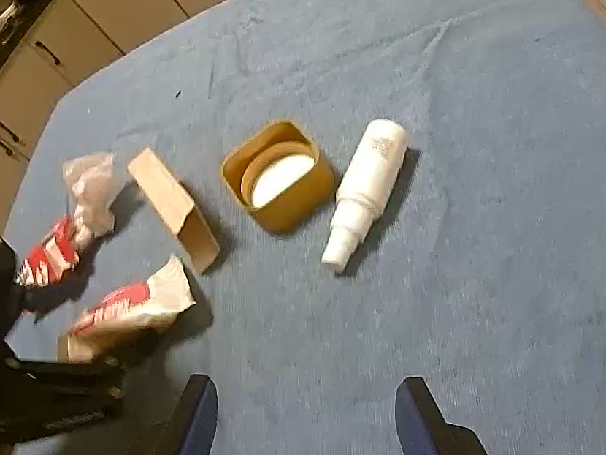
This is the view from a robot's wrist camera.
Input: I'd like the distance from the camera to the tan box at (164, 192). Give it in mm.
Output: Roughly 304 mm from the viewpoint.
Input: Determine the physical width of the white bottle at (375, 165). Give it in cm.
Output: It's about 3.0 cm across.
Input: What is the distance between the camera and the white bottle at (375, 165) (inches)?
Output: Somewhere near 10.3 in.
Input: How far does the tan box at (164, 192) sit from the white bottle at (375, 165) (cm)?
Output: Straight line: 14.8 cm.
